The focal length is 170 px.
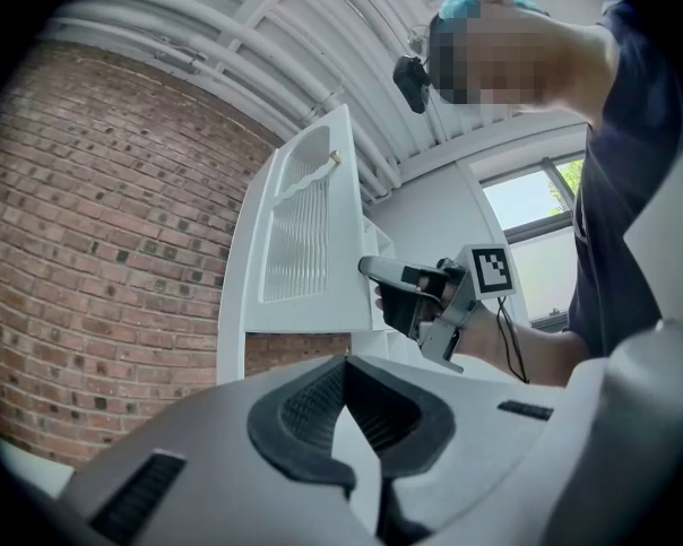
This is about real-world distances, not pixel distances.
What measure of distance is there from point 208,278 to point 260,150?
0.819 metres

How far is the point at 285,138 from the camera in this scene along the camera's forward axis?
1.029m

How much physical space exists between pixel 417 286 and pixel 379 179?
66.75 inches

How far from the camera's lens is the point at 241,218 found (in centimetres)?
58.2

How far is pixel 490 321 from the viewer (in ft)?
0.540

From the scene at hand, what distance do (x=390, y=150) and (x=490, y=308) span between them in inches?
66.92

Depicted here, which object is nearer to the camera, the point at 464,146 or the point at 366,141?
the point at 366,141

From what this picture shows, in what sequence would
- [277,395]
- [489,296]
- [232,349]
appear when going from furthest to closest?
[232,349] → [489,296] → [277,395]

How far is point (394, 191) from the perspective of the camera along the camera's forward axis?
176.7 centimetres

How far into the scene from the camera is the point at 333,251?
258 millimetres

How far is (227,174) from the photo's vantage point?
0.674 m

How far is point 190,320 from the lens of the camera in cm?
46.8

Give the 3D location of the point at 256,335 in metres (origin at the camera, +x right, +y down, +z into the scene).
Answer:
(-0.354, 0.257, 0.643)

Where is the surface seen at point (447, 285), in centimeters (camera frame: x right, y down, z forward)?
(12.5, 1.5, 18.1)

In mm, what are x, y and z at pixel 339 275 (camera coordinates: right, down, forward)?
(-2, 3, 241)

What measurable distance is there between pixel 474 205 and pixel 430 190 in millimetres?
464

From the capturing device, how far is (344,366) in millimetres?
97

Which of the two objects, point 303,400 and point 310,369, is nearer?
point 303,400

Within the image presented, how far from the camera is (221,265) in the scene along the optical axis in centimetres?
59.8

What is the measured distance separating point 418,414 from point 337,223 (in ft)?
0.843

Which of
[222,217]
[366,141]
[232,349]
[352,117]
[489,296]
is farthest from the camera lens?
[352,117]

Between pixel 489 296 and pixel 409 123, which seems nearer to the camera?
pixel 489 296

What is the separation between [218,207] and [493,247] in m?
0.886
